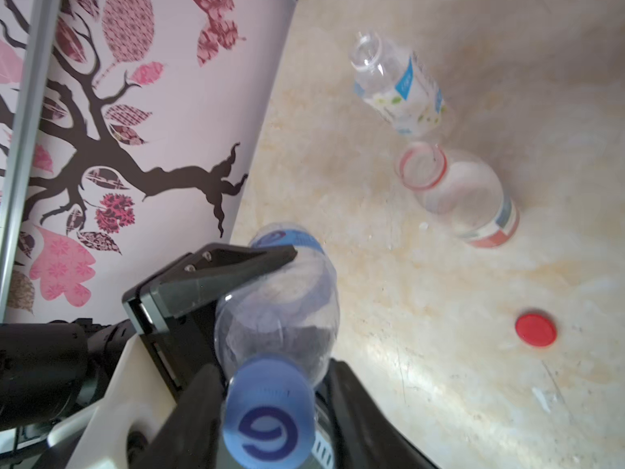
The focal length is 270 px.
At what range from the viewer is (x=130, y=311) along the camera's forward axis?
0.494ft

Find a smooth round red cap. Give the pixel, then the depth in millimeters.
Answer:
(535, 329), 330 millimeters

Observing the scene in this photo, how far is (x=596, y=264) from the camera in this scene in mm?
314

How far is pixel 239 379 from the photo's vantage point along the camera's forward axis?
0.301ft

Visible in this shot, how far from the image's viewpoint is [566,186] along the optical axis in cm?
33.3

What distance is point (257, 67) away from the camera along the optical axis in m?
0.684

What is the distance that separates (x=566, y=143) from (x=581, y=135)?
0.040ft

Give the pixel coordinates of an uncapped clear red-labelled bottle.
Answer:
[462, 199]

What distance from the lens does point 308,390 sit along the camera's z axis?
0.094 m

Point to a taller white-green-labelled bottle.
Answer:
[399,94]

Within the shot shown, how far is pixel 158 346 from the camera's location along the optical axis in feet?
0.507

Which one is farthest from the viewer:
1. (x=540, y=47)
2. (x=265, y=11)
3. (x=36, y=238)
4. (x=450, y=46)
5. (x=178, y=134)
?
(x=265, y=11)

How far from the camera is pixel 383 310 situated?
434mm

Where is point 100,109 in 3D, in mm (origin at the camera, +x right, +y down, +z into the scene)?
(-409, -226, 463)

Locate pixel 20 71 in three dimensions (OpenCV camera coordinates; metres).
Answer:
(-0.472, -0.246, 0.365)

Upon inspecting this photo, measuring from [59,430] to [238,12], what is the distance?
0.762m

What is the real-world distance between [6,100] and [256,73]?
512mm

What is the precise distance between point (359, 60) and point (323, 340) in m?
0.242

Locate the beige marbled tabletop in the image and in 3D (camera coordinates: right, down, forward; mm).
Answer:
(441, 388), at (157, 179, 379)

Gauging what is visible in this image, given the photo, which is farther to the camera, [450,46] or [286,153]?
[286,153]

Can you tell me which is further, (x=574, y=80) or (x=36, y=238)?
(x=36, y=238)
